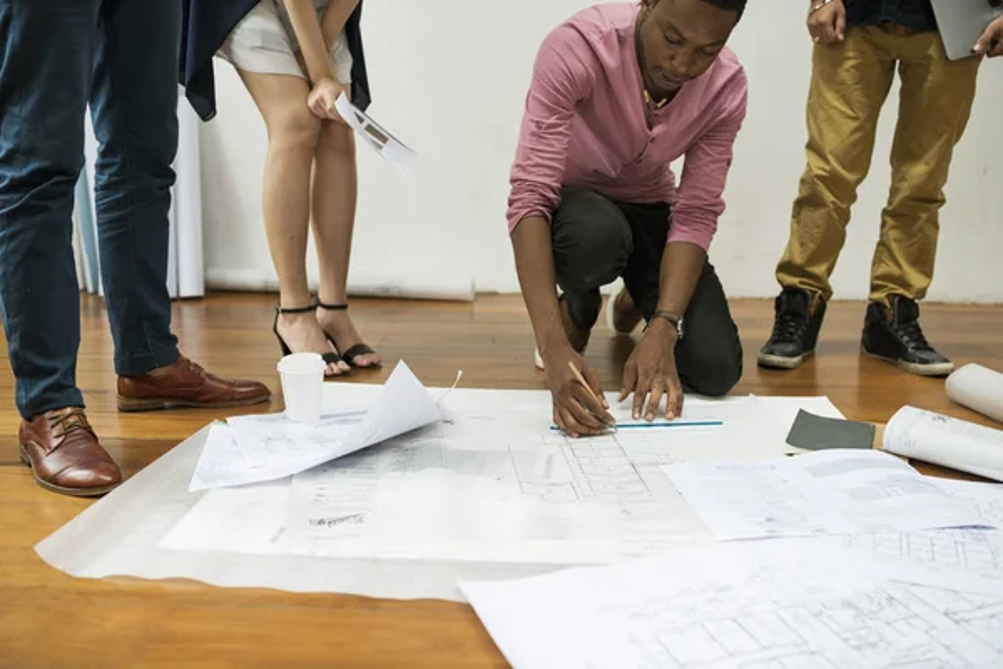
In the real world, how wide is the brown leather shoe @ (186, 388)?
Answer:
around 0.08 m
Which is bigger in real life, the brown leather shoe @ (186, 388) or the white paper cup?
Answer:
the brown leather shoe
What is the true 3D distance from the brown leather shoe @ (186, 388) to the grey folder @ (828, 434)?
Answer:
around 1.13 m
